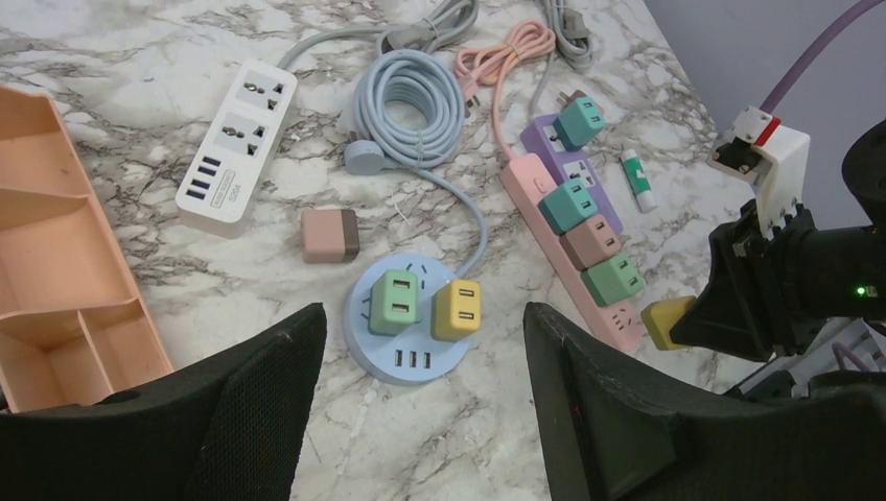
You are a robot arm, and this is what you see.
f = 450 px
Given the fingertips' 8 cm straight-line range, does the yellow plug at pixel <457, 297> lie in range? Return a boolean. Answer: False
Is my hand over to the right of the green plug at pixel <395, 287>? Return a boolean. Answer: True
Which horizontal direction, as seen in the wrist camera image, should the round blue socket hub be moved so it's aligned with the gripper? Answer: right
